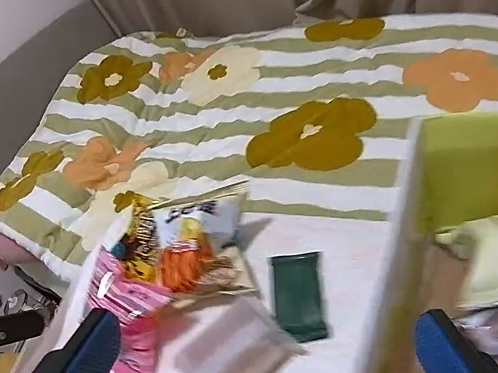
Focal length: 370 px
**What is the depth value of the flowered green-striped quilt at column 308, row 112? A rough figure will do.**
I'd say 83 cm.

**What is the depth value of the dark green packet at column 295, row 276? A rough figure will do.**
I'd say 35 cm.

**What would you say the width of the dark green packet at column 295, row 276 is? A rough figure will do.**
5 cm wide.

